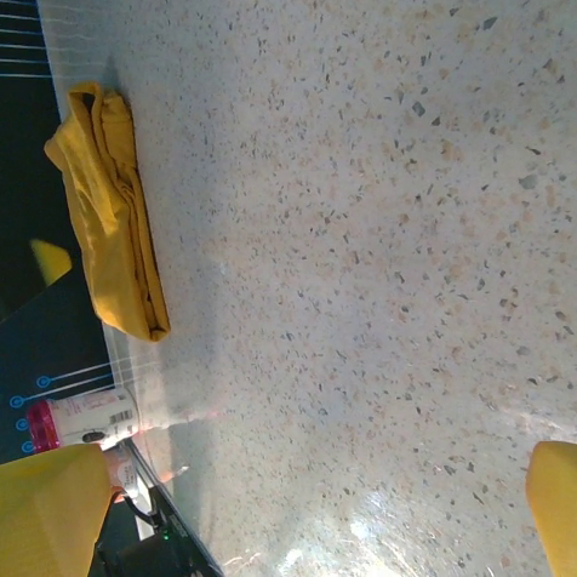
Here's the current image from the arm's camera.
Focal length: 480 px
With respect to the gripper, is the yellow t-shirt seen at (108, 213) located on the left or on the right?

Left

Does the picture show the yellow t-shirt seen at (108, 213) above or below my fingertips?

Above

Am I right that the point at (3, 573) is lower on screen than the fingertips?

Yes

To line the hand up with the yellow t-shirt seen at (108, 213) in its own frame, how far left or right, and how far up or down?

Left by 16.1 cm, then down by 3.8 cm

